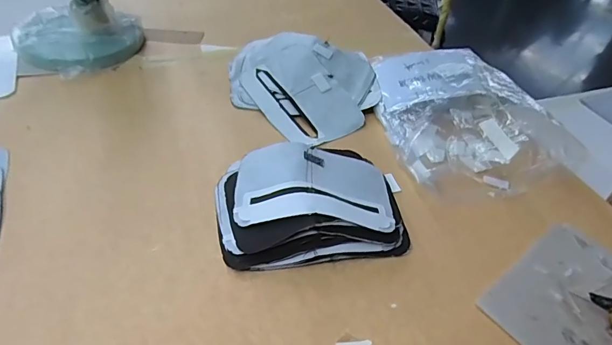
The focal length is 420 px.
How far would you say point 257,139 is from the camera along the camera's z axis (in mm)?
614

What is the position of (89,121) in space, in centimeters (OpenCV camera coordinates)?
(-31.4, -7.4, 61.4)

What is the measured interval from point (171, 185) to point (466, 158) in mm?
407

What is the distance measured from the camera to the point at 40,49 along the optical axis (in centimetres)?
70.8

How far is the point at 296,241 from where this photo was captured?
1.479 feet

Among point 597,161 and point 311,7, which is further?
point 311,7

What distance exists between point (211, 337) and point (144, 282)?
0.098m

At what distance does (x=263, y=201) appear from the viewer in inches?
19.04

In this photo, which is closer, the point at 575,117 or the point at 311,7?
the point at 575,117

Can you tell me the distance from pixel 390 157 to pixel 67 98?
19.86 inches

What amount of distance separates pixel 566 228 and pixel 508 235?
0.230 ft

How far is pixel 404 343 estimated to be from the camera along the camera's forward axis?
407mm

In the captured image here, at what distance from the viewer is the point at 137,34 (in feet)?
2.614

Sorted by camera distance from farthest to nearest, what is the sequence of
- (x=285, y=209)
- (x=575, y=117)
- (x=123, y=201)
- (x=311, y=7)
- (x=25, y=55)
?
(x=311, y=7) > (x=575, y=117) > (x=25, y=55) > (x=123, y=201) > (x=285, y=209)

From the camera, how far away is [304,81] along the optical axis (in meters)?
0.674

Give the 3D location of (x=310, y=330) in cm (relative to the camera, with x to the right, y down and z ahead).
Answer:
(0.4, 15.4, 41.2)

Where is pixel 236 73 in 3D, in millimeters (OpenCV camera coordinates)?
(-116, -166, 707)

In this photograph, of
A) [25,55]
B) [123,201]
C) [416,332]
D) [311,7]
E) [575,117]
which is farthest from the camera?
[311,7]

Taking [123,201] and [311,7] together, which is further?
[311,7]

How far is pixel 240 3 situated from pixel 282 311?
84.7cm

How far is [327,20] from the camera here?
1.021 m

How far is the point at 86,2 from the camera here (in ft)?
2.386

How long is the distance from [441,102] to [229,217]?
0.338 metres
